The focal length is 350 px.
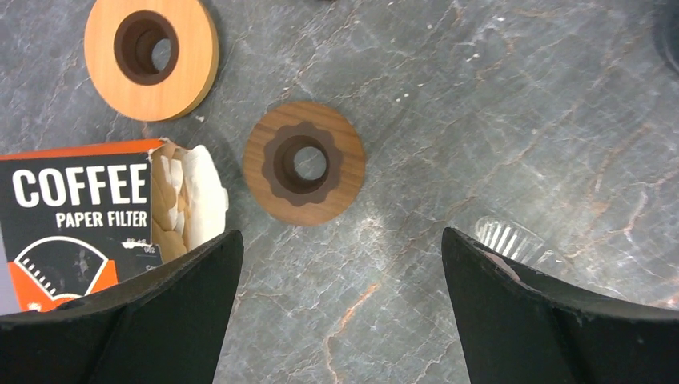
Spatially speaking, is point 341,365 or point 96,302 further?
point 341,365

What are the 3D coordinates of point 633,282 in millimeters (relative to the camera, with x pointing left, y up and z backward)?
(-227, -70, -269)

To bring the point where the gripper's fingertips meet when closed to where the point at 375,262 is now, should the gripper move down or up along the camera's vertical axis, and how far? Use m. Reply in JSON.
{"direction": "down", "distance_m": 0.042}

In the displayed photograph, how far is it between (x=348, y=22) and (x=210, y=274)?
243mm

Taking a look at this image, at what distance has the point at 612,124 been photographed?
25.9 centimetres

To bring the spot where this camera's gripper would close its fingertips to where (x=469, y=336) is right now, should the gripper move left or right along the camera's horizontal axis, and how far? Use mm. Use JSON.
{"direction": "right", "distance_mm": 44}

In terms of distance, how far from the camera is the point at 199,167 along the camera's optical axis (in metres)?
0.282

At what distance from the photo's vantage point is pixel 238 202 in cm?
31.8

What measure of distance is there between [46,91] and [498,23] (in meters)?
0.421

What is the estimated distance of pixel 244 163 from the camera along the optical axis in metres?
0.285

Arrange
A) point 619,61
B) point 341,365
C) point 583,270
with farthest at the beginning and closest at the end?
point 341,365
point 583,270
point 619,61

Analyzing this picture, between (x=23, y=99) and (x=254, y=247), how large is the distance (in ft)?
0.920

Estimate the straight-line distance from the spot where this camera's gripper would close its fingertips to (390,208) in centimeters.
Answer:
15.2

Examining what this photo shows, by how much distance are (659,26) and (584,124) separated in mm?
81

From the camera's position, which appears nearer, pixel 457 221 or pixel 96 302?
pixel 96 302

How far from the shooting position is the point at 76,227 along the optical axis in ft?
0.822

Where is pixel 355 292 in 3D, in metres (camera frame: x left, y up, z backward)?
(-0.010, -0.089, -0.309)

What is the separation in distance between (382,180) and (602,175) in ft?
0.555

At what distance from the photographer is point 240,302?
32.9 cm

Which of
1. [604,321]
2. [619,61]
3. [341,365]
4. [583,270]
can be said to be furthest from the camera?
[341,365]

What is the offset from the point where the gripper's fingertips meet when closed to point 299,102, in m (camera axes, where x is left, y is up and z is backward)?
(0.034, 0.089, -0.122)

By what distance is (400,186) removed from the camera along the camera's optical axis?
11.48 inches

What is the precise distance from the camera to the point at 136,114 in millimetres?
297

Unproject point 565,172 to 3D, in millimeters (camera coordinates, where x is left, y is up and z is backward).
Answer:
(-172, 16, -268)

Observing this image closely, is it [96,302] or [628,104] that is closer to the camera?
[96,302]

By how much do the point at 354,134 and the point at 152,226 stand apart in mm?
163

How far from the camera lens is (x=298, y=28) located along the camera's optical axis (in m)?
0.290
